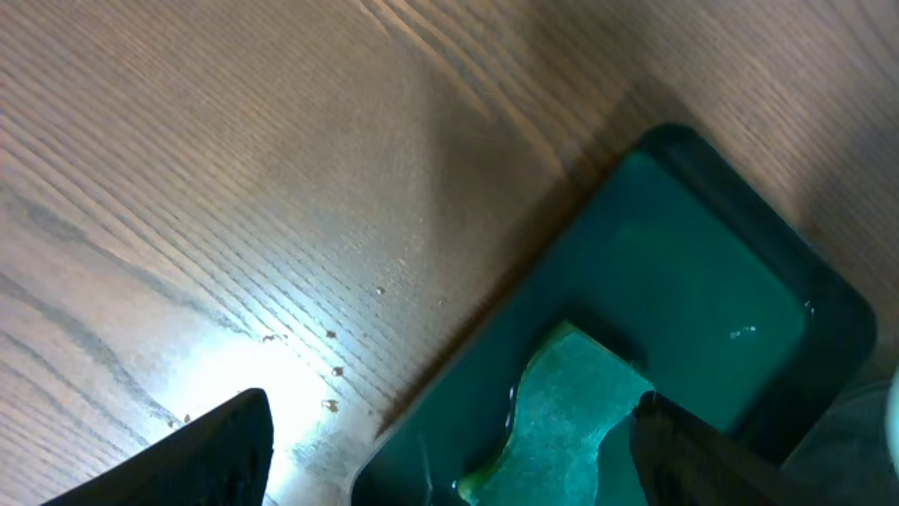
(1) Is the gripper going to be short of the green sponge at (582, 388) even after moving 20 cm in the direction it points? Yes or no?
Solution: No
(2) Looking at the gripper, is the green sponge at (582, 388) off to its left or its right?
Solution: Right
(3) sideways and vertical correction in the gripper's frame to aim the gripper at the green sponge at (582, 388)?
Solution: Right: 7.2 cm; down: 10.6 cm
